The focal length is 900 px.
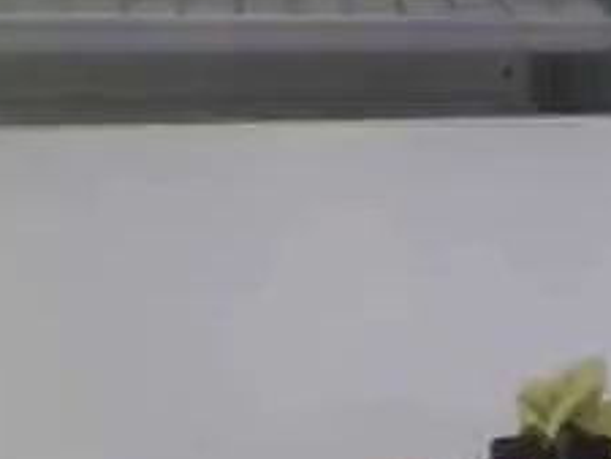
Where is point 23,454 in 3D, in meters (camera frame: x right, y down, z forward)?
(-0.077, 0.063, 0.272)

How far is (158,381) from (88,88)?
109.4cm

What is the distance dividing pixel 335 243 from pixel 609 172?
0.494 ft

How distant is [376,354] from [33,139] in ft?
0.827

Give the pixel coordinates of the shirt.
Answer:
(563, 397)

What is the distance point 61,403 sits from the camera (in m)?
0.292

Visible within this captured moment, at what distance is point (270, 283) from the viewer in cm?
35.0

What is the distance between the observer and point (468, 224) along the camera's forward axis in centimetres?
38.6

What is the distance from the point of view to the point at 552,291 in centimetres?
33.4

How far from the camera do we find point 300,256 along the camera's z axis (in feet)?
1.209

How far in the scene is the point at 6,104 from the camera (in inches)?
53.15

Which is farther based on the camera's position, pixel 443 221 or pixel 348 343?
pixel 443 221

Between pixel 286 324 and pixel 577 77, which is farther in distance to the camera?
pixel 577 77

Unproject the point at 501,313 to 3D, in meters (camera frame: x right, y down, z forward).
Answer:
(0.072, 0.031, 0.322)

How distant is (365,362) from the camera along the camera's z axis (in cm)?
30.2

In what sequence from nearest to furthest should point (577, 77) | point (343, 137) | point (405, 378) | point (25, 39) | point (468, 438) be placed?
point (468, 438), point (405, 378), point (343, 137), point (25, 39), point (577, 77)

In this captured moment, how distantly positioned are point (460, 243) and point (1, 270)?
17.6 centimetres

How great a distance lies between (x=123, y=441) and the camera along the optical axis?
0.274m
